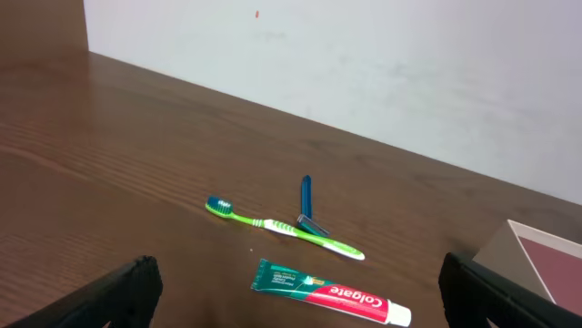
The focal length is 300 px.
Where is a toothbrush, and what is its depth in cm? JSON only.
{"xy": [219, 206], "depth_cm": 32.9}
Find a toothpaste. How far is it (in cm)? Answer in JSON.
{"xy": [279, 281], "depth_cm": 26.8}
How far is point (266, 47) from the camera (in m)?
0.565
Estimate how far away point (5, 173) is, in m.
0.306
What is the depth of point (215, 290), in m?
0.256
